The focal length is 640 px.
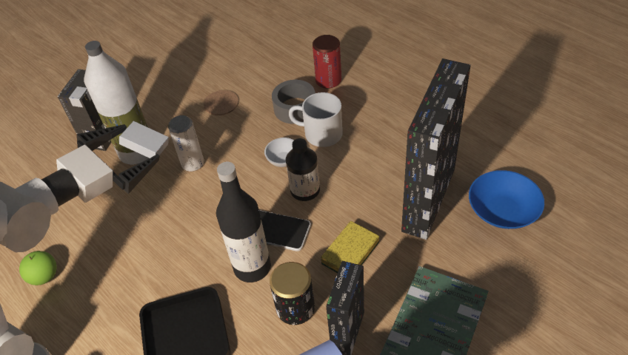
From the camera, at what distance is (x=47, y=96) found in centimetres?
165.4

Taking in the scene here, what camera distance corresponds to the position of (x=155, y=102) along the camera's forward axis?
63.43 inches

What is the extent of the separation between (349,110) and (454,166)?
306mm

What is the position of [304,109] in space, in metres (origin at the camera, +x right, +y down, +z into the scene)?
(-0.021, -0.156, 1.457)

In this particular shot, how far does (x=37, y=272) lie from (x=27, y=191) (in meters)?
0.27

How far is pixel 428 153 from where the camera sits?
1099mm

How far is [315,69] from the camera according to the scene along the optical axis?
1.57m

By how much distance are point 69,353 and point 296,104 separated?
75.7 centimetres

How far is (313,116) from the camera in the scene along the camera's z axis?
1508 millimetres

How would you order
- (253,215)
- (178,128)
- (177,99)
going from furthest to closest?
(177,99), (178,128), (253,215)

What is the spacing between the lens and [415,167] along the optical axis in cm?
114.0

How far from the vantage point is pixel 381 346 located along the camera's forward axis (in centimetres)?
115.2

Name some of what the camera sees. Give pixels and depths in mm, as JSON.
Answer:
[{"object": "mug", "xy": [321, 128], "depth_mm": 1427}, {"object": "can", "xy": [292, 293], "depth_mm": 1109}, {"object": "sponge", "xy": [350, 247], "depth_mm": 1263}]

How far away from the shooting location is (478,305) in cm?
116.9

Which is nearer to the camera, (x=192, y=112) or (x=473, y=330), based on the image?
(x=473, y=330)

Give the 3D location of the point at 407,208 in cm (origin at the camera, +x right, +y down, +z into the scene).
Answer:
(18.2, 6.1, 124.1)

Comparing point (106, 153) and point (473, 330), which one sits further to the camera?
point (106, 153)

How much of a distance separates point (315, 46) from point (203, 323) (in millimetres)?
700
